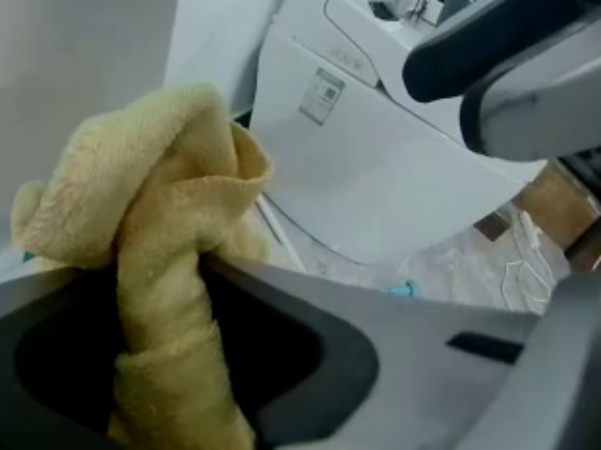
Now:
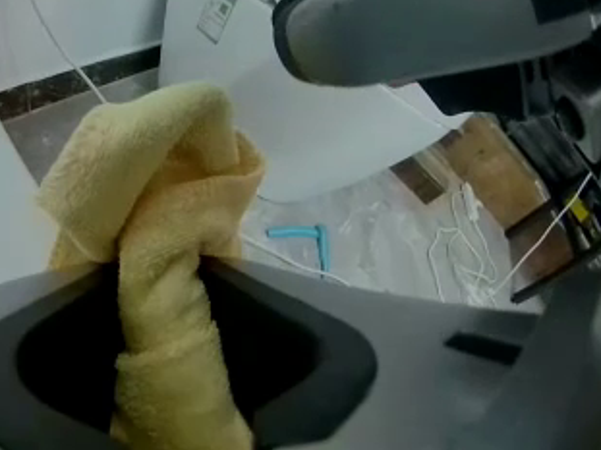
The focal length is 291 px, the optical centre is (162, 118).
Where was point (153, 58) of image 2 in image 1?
hidden
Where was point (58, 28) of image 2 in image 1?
hidden
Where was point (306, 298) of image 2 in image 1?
on the gripper
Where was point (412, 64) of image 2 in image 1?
on the gripper
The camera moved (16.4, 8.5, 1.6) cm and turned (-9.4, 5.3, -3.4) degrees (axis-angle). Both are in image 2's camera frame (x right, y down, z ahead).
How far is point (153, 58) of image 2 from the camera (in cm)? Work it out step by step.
In image 1: hidden, so can't triangulate
Depth ~ 88.0 cm
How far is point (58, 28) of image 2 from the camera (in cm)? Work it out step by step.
In image 1: hidden, so can't triangulate
Depth ~ 57.6 cm
